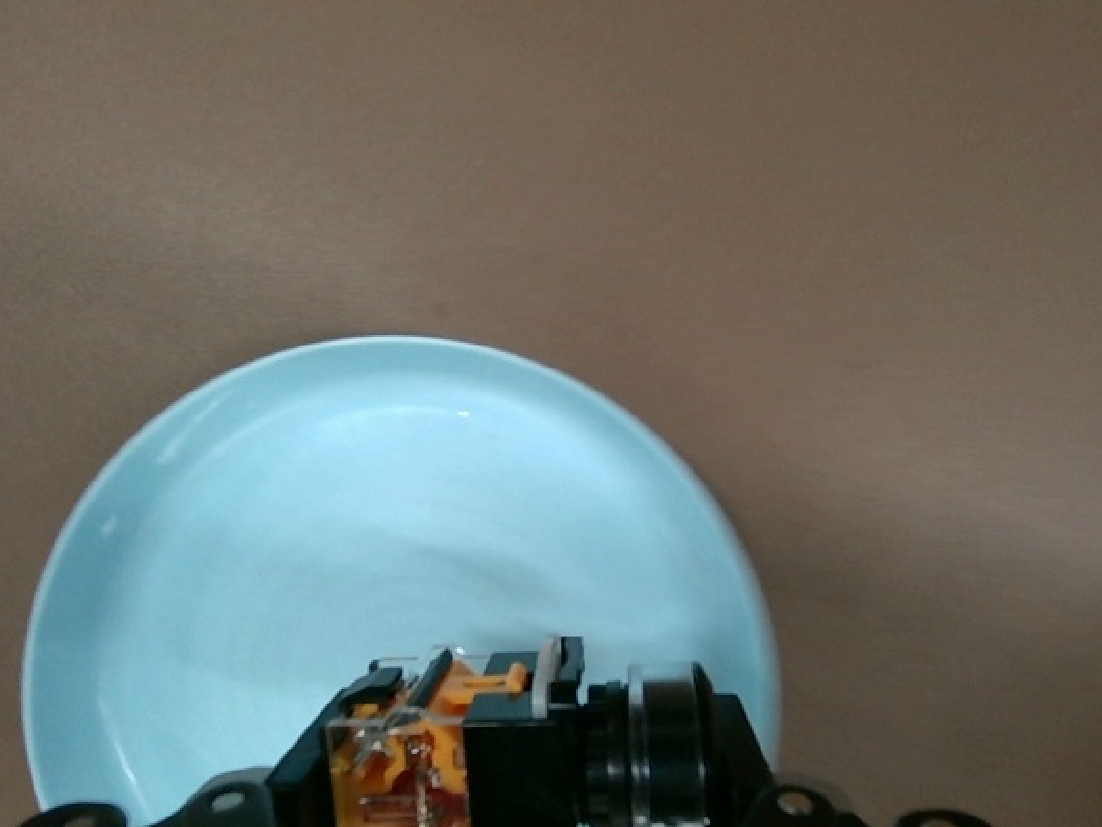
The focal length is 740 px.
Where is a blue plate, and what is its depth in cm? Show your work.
Position in the image: (345, 502)
Endpoints: (35, 606), (726, 524)
Size in the image = √((726 - 35)² + (606 - 524)²) = 696 px
Real size ≈ 16.8 cm
Distance = focal length · real size / size in the image = 740 · 16.8 / 696 = 17.9 cm
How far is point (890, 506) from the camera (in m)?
0.202
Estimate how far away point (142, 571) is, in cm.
18.6
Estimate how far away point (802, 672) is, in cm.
20.6
